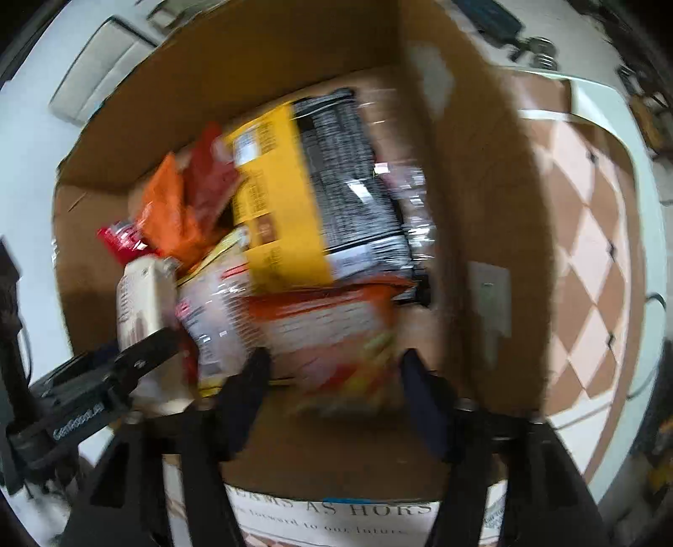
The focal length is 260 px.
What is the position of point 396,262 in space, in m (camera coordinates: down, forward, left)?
(-0.010, 0.133, -0.030)

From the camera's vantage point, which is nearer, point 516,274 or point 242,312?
point 516,274

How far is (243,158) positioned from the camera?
0.140 meters

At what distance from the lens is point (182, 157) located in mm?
191

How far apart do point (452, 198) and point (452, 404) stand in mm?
111

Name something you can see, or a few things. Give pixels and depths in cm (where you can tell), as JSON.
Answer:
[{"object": "black-and-silver pack", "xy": [358, 185], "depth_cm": 12.9}, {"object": "orange chip bag", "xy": [332, 333]}, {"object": "Franzzi pack", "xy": [142, 299], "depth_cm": 15.4}, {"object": "checkered tablecloth", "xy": [589, 261]}]

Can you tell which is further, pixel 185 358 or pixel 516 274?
pixel 185 358

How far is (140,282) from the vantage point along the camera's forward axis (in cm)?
15.8

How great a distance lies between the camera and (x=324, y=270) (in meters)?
0.139

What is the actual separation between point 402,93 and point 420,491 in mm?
230

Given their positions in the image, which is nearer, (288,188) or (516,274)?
(516,274)

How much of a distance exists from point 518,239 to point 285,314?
0.383 feet

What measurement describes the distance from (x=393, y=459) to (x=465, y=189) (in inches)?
5.27

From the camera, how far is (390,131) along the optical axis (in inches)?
5.91

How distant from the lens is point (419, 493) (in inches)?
2.93

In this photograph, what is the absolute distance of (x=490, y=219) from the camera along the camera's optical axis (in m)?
0.091

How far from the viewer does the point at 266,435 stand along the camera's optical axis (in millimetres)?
134

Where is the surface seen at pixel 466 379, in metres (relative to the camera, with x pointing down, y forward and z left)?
(0.066, 0.150, -0.086)
